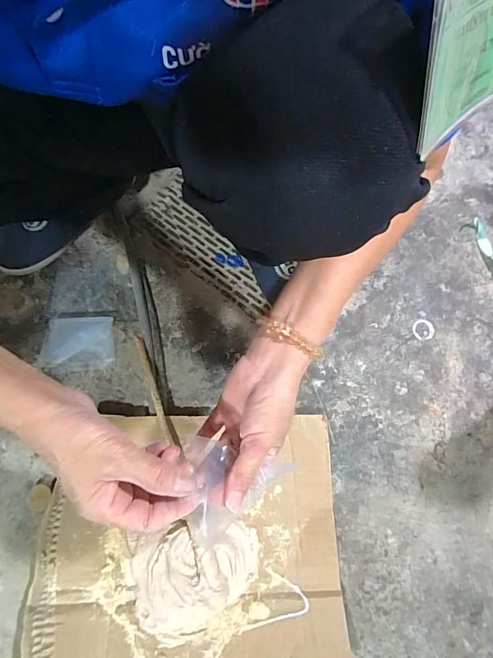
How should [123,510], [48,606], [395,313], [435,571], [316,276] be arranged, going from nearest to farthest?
[123,510]
[316,276]
[48,606]
[435,571]
[395,313]

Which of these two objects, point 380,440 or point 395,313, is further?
point 395,313

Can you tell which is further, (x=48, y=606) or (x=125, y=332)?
(x=125, y=332)

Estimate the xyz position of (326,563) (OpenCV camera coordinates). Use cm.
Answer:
(9.1, 26.8, 43.6)

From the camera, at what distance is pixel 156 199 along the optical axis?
57.6cm

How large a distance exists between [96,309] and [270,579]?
0.40 meters

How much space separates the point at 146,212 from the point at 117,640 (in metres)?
0.52

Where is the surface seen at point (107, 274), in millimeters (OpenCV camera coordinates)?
(-199, -78, 546)

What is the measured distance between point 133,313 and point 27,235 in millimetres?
173

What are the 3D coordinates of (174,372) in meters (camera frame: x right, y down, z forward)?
(-0.097, 0.057, 0.508)

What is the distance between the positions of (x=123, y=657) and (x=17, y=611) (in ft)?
0.44

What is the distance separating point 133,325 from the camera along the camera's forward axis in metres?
0.53

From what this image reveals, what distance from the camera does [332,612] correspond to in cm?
41.3

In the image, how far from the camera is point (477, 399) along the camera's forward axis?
501 millimetres

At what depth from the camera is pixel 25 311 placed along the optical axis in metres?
0.52

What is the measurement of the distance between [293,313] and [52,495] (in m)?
0.35

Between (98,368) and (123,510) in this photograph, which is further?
(98,368)

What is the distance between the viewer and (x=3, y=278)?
1.773 feet

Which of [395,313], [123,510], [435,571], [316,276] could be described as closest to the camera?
[123,510]

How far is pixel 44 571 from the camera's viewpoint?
0.41 meters

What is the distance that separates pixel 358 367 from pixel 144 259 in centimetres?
33.6

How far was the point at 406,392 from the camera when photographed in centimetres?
50.4

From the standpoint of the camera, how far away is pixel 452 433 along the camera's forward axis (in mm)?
489
